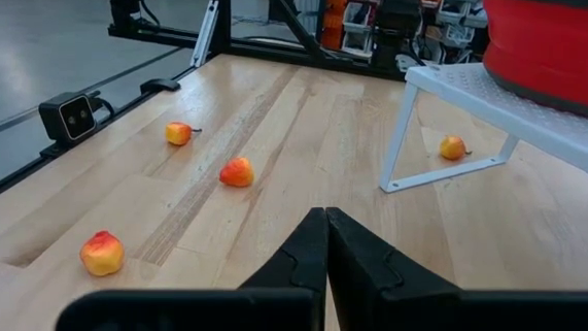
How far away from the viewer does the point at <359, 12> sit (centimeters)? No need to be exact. 227 cm
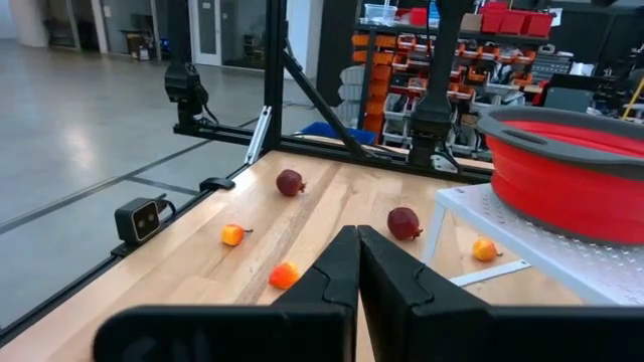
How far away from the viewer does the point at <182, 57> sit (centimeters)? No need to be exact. 76 cm
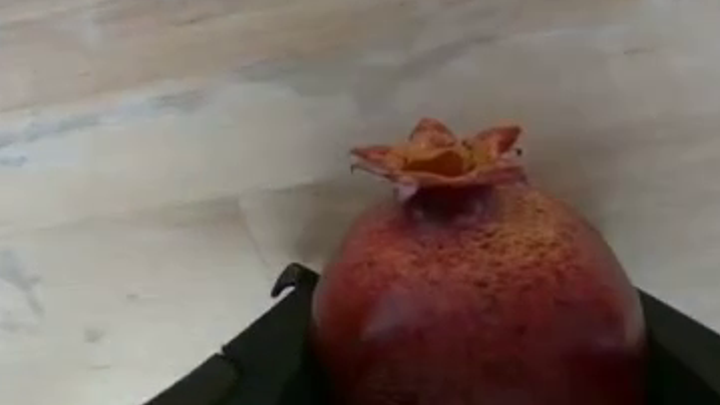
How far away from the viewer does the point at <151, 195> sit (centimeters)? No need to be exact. 11 cm
